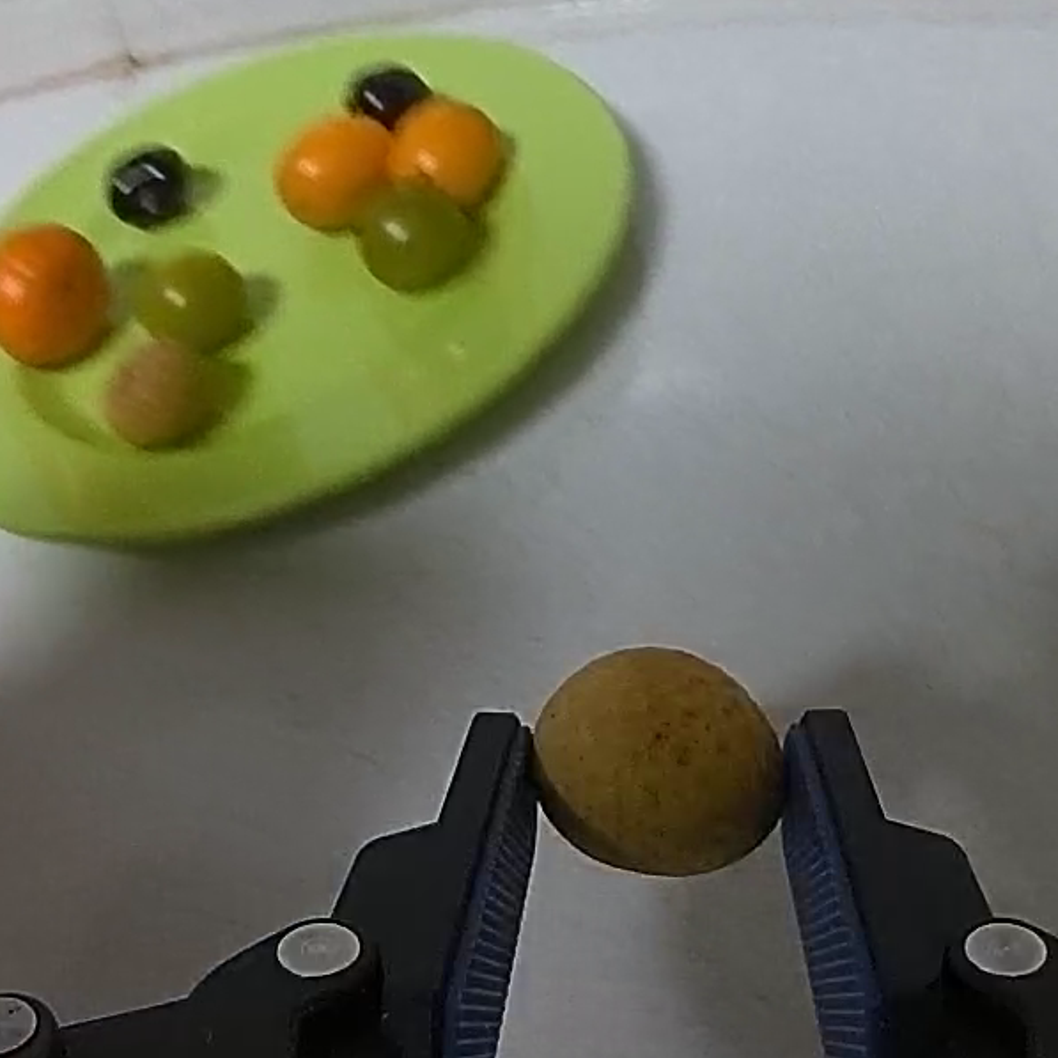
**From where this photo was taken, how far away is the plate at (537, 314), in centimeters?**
24.9 centimeters

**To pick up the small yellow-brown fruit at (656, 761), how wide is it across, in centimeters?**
2.6 centimeters

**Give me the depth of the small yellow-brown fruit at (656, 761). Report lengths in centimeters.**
10.5 centimeters

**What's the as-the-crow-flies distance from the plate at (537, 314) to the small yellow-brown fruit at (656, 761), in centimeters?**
15.9 centimeters

